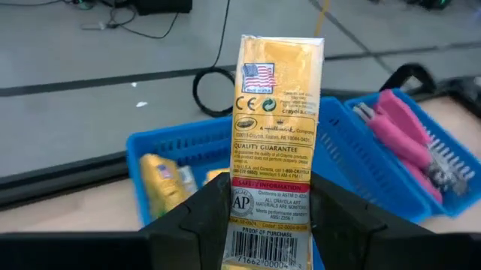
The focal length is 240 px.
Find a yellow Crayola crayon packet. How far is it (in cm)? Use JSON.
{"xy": [274, 142], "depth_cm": 9.4}
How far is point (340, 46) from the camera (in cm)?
220.1
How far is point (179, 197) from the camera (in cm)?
18.5
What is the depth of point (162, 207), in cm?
18.5
